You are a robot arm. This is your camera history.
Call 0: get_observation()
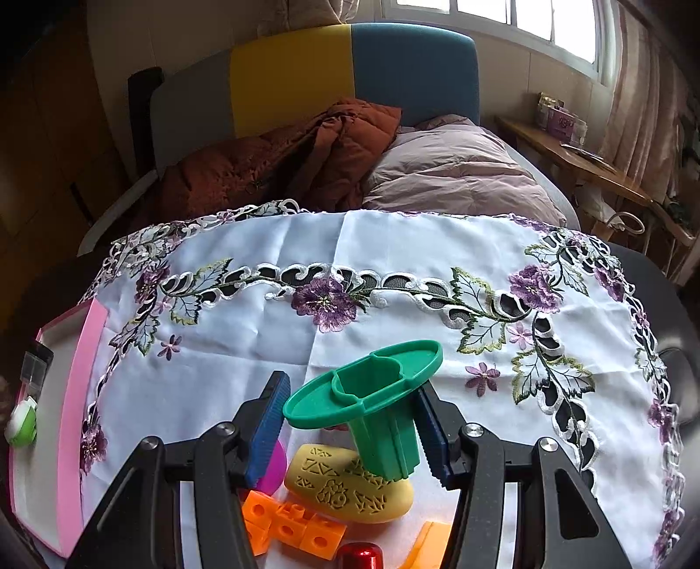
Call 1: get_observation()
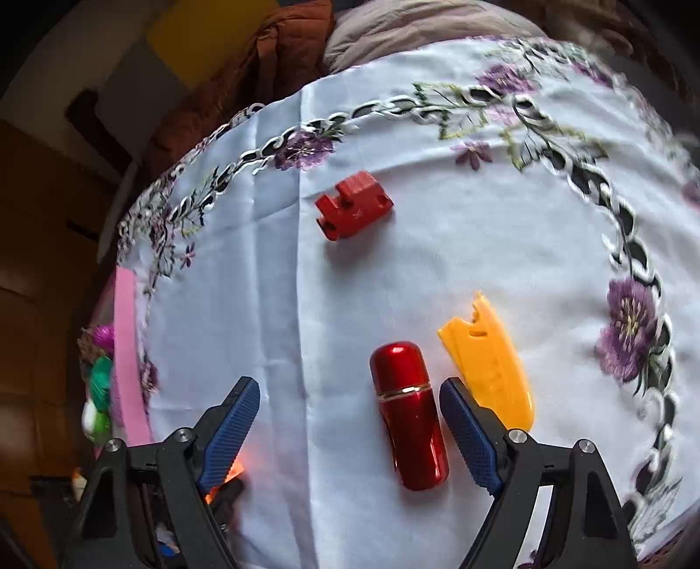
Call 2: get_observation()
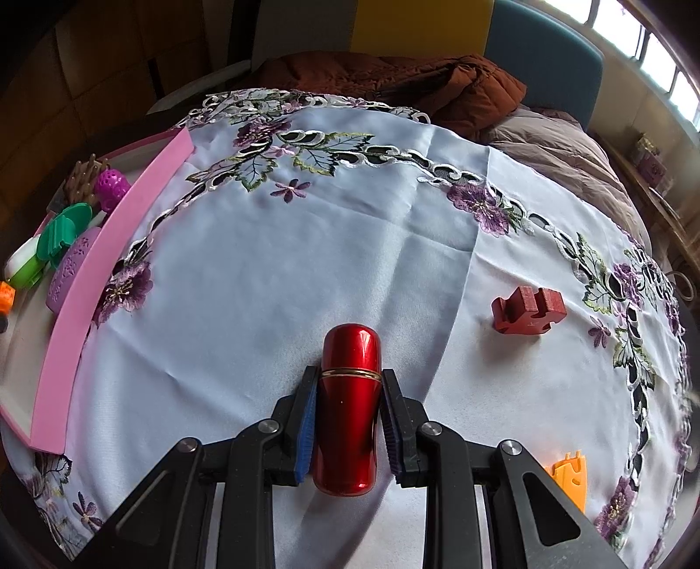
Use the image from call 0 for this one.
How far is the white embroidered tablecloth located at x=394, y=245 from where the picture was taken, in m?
From the lens, the white embroidered tablecloth located at x=394, y=245 is about 0.273 m away.
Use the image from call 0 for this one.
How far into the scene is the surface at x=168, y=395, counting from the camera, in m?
The camera is separated from the surface at x=168, y=395 by 0.177 m.
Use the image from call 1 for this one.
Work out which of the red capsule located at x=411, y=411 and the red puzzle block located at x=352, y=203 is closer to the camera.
In the depth comparison of the red capsule located at x=411, y=411 and the red puzzle block located at x=352, y=203, the closer one is the red capsule.
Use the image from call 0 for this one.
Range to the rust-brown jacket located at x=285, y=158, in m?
Seen from the camera, the rust-brown jacket located at x=285, y=158 lies at a depth of 0.488 m.
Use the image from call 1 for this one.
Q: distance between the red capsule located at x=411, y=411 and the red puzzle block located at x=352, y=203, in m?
The segment joining the red capsule located at x=411, y=411 and the red puzzle block located at x=352, y=203 has a length of 0.113 m.
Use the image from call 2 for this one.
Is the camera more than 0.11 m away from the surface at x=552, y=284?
yes
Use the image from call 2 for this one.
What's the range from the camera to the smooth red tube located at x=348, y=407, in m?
The smooth red tube located at x=348, y=407 has a depth from the camera of 0.096 m.
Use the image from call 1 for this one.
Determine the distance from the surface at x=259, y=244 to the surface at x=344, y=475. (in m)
The distance of the surface at x=259, y=244 from the surface at x=344, y=475 is about 0.170 m.
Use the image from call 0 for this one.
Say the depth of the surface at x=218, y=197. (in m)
Measured from the camera, the surface at x=218, y=197 is 0.476 m away.
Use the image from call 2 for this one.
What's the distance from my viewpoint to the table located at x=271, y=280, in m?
The table located at x=271, y=280 is at a depth of 0.143 m.
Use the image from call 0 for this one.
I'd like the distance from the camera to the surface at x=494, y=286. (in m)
The camera sees the surface at x=494, y=286 at a depth of 0.230 m.
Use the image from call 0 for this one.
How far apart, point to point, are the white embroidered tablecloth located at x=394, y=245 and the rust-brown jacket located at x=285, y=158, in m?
The actual distance between the white embroidered tablecloth located at x=394, y=245 and the rust-brown jacket located at x=285, y=158 is close to 0.372 m.
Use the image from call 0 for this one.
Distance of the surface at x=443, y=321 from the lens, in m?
The distance between the lens and the surface at x=443, y=321 is 0.212 m.
